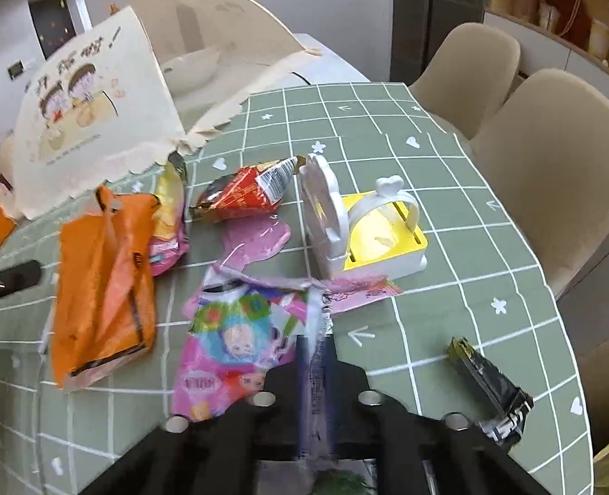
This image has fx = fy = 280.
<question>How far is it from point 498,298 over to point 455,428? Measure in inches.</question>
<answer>Best guess: 5.4 in.</answer>
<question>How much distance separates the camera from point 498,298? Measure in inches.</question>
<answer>Somewhere near 6.2 in.</answer>
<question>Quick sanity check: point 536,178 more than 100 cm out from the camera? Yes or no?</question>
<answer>No</answer>
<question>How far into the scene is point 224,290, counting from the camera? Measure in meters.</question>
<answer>0.139 m, roughly.</answer>
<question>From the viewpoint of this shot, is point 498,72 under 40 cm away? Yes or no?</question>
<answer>No</answer>
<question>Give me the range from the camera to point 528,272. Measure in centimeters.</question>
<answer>Close to 16.6 cm.</answer>
